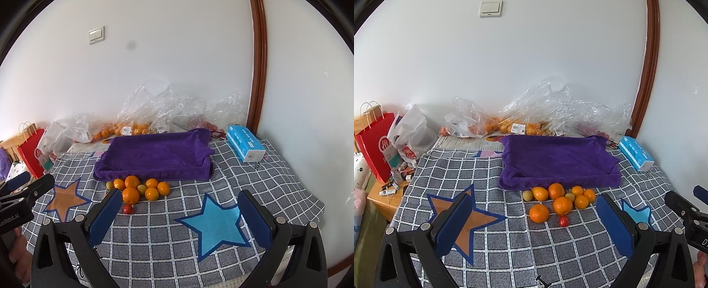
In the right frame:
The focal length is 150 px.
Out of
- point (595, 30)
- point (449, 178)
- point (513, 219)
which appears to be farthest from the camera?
point (595, 30)

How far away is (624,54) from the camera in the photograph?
526 millimetres

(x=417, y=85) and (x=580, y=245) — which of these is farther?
(x=417, y=85)

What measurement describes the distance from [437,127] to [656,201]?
93.8cm

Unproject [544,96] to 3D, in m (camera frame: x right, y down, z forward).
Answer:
(0.052, -0.183, 0.558)

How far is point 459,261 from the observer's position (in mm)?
177

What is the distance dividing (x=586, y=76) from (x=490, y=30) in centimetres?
45.2

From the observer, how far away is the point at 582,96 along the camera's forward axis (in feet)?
2.075

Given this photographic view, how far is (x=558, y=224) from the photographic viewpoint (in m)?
0.274

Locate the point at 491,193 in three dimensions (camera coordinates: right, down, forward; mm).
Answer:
(-92, 113, 324)

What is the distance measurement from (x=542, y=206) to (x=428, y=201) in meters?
0.266

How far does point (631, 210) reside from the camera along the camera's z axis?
0.996ft

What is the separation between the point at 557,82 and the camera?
1.939 feet

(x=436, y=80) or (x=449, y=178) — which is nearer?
(x=449, y=178)

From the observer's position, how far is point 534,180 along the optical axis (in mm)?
337

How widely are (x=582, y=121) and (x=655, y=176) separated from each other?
374 mm

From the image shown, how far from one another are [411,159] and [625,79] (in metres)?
1.099

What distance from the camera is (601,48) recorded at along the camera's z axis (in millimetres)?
515

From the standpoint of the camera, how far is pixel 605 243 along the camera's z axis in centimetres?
22.7

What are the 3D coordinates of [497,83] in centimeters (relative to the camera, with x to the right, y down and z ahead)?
(-13.8, -25.0, 56.6)

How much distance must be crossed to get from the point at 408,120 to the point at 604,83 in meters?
0.864

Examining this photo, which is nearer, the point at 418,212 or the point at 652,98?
the point at 418,212

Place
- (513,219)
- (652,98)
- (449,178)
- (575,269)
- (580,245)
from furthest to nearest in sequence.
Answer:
(652,98), (449,178), (513,219), (580,245), (575,269)
